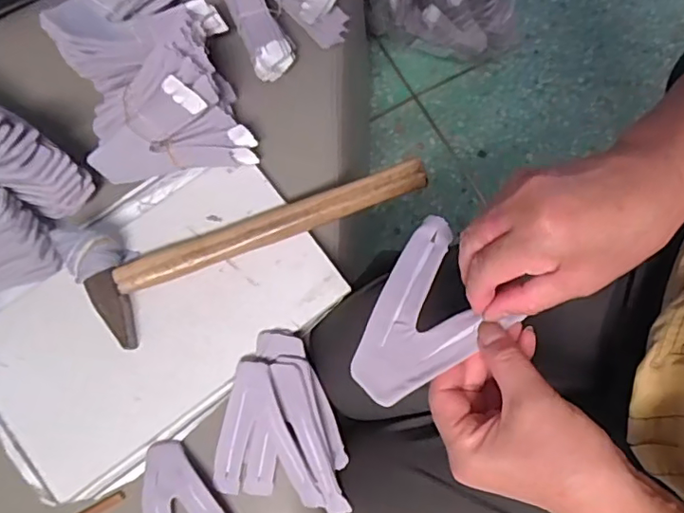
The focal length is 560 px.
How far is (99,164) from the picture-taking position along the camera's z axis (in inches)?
20.42

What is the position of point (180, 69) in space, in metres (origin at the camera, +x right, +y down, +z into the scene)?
(-0.120, -0.142, 0.481)

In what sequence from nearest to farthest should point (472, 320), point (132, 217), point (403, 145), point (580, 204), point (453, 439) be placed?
point (580, 204)
point (453, 439)
point (472, 320)
point (132, 217)
point (403, 145)

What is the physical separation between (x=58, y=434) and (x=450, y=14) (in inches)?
31.06

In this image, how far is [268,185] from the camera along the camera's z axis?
533 millimetres

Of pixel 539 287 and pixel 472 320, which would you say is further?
pixel 472 320

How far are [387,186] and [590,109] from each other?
0.650m

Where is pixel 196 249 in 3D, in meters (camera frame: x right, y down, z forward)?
(-0.118, -0.003, 0.502)

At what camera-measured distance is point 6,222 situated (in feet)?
1.636

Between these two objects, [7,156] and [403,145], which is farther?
[403,145]

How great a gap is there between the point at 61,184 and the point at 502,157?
680 millimetres

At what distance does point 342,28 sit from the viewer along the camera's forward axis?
59.3 centimetres

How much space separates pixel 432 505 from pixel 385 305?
0.188 metres

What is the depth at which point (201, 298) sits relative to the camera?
508mm

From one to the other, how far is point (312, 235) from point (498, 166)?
54.1cm

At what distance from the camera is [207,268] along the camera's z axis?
0.513 m

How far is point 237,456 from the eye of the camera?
1.564ft

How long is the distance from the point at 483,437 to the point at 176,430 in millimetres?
305

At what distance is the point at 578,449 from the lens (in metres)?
0.248

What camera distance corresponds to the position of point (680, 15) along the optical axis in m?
1.020

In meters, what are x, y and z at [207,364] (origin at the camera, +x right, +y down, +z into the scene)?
(-0.111, 0.093, 0.495)

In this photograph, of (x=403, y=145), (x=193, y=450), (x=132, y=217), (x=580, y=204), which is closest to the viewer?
(x=580, y=204)

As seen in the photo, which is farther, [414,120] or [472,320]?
[414,120]
